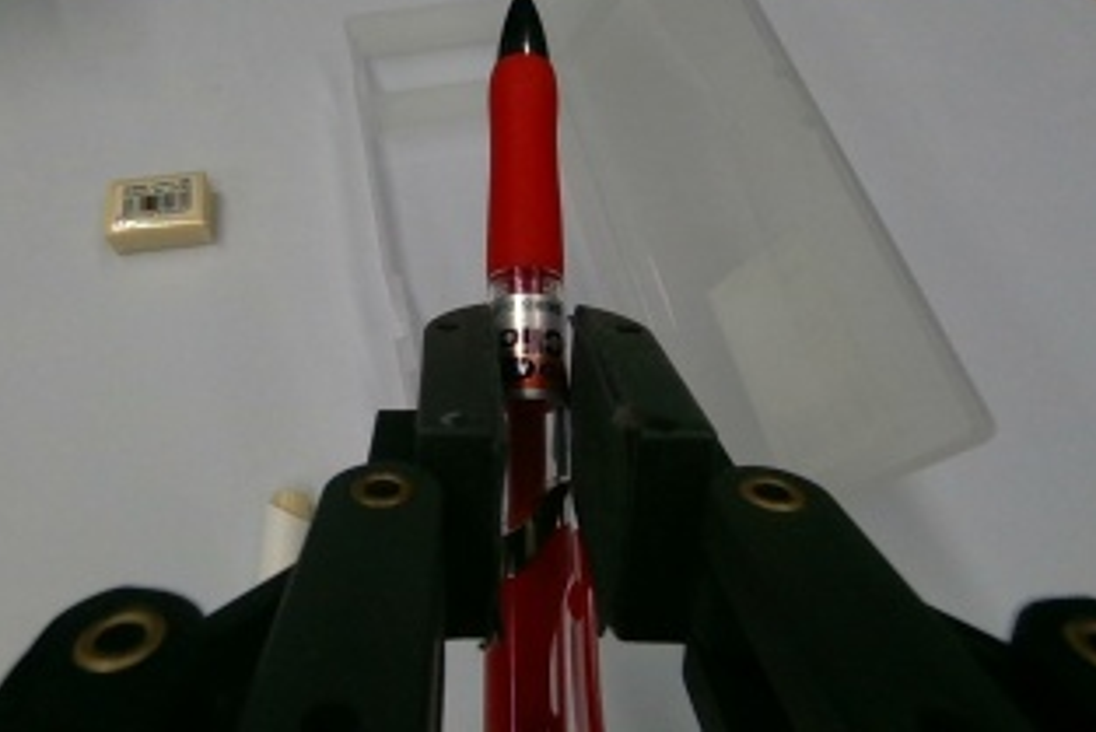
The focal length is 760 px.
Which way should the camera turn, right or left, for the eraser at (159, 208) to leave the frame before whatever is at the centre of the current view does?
right
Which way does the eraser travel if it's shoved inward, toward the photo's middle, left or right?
right
